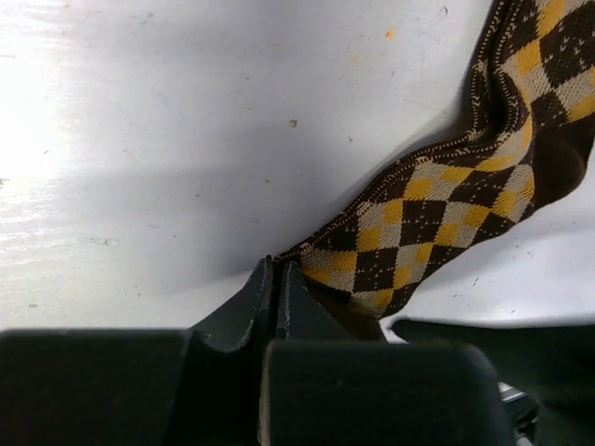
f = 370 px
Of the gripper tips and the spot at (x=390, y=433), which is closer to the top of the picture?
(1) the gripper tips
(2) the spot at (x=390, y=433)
(1)
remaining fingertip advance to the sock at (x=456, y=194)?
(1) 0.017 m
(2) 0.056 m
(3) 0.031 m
(3)
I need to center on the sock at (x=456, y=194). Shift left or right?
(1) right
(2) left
(1)
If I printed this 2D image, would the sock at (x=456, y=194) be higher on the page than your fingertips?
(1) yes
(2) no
(1)
